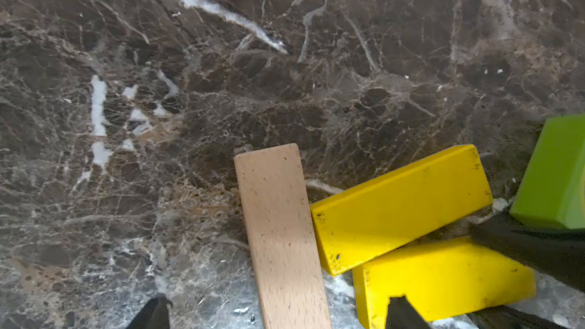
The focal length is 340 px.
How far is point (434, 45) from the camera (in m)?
0.19
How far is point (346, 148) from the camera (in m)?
0.17
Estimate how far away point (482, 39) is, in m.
0.19
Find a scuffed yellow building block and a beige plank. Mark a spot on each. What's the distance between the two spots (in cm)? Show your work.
Scuffed yellow building block: pixel (376, 217), depth ~ 15.8 cm
Beige plank: pixel (295, 307), depth ~ 14.8 cm
Difference across the image ~ 5.1 cm
Depth difference = 15.8 - 14.8 = 1.0 cm
Straight-line distance = sqrt(difference across the image**2 + depth difference**2) = sqrt(5.1**2 + 1.0**2) = 5.2 cm
